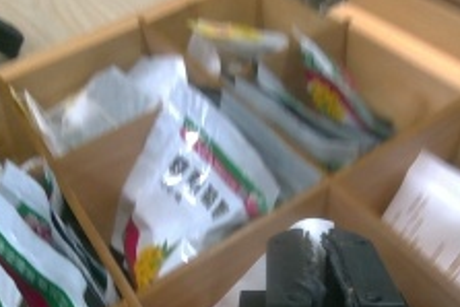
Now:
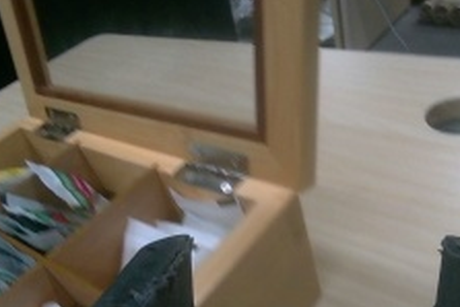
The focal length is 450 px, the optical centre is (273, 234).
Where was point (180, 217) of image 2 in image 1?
out of view
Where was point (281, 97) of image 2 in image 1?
out of view
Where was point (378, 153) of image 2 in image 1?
out of view
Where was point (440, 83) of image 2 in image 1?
out of view
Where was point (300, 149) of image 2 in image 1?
out of view
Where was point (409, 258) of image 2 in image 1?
out of view
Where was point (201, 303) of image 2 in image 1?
out of view
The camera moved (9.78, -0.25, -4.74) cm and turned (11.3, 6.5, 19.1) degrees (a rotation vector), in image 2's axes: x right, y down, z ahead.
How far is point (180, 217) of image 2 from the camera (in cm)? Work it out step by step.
Same point in image 1: out of view, so can't triangulate
Depth ≈ 23.6 cm
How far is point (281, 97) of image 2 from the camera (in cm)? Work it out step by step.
Same point in image 1: out of view, so can't triangulate
Depth ≈ 17.8 cm
